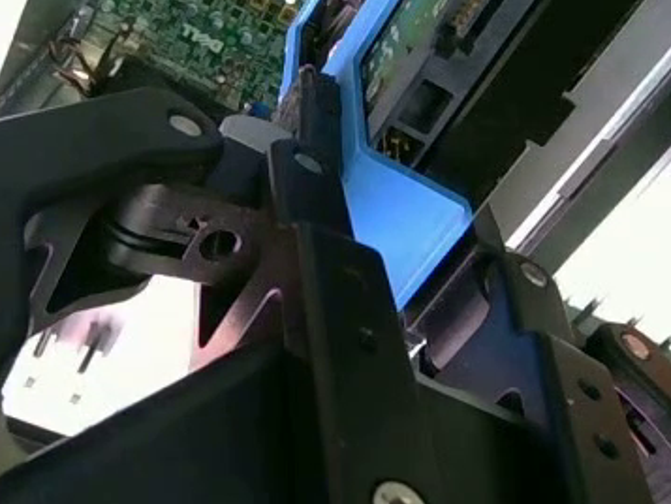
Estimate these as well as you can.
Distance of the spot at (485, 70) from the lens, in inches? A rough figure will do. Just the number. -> 5
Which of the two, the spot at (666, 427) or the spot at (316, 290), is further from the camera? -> spot at (666, 427)
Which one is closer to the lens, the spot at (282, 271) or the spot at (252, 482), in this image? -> spot at (252, 482)
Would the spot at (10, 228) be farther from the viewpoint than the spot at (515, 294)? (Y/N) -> N.
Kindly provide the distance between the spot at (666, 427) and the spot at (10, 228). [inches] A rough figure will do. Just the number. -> 4
